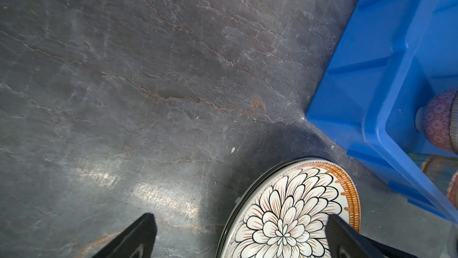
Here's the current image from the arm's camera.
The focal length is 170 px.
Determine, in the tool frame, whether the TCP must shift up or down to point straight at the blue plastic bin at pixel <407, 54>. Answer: Up
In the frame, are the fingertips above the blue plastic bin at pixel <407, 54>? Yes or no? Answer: No
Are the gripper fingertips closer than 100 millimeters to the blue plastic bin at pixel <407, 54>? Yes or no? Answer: No
